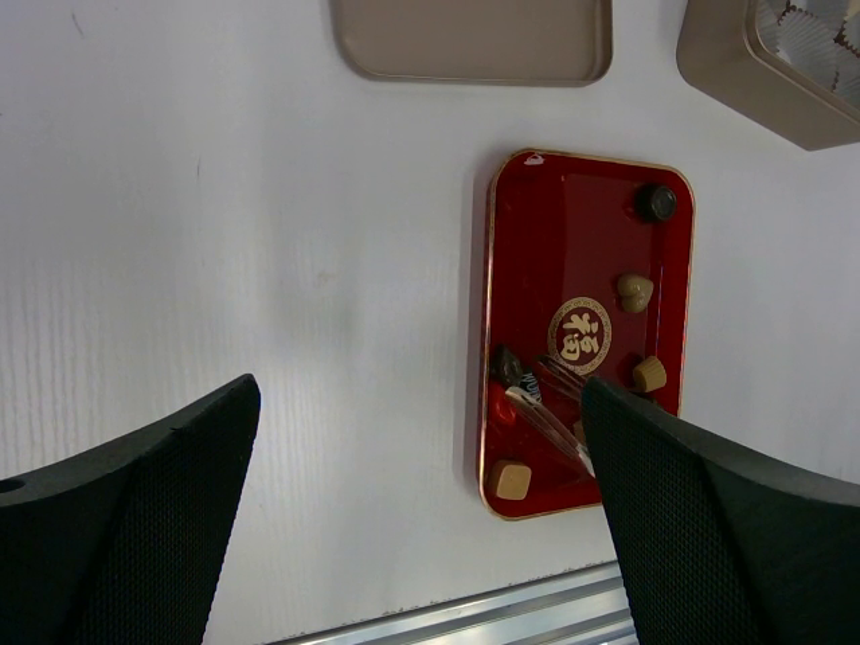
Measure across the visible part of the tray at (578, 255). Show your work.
Real span ≈ 23.9 cm
Edge pixels: (572, 508), (594, 157)
Span in the image = √((594 − 572)² + (508 − 157)²) = 352 px
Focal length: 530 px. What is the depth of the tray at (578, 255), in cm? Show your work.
Depth = focal length × real span ÷ span in the image = 530 × 23.9 ÷ 352 = 36.0 cm
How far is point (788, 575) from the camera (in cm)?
6.6
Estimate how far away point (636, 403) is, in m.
0.120
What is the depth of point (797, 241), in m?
0.454
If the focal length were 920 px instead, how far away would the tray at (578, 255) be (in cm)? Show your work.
Depth = focal length × real span ÷ span in the image = 920 × 23.9 ÷ 352 = 62.5 cm
